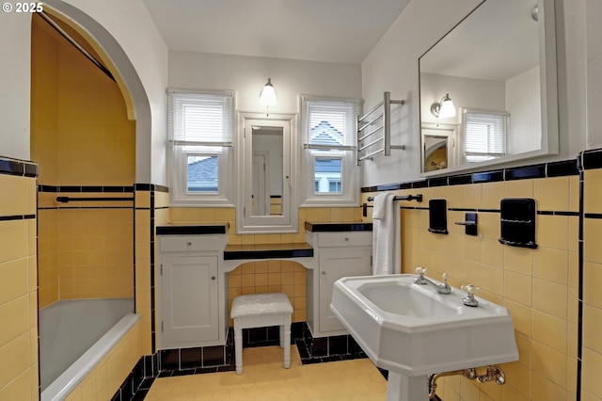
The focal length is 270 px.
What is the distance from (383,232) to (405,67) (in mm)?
1134

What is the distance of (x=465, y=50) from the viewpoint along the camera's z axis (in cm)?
134

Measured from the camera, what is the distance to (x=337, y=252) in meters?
2.12

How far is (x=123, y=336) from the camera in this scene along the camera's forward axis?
1.65m

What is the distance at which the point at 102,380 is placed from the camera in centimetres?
142

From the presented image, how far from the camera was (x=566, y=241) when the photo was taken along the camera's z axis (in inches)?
35.4

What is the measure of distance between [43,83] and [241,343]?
248cm

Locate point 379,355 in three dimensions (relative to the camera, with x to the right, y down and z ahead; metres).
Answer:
(0.27, 0.53, 0.92)

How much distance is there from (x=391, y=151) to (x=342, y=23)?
3.29 ft

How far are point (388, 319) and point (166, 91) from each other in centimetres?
237

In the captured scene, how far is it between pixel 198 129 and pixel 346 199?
1.47 metres

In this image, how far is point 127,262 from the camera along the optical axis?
2326mm

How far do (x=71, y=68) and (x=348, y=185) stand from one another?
2572 mm

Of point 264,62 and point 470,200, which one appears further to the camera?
point 264,62

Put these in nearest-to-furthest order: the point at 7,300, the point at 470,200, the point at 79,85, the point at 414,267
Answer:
the point at 7,300
the point at 470,200
the point at 414,267
the point at 79,85

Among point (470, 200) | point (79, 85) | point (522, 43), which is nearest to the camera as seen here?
point (522, 43)

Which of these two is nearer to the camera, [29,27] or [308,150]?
[29,27]

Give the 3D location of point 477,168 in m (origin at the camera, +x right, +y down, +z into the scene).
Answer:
(0.83, -0.15, 1.26)

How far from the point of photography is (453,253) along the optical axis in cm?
141

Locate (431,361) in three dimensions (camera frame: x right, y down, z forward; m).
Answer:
(0.44, 0.54, 0.91)

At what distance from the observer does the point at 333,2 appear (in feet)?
5.82

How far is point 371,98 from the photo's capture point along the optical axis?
93.4 inches
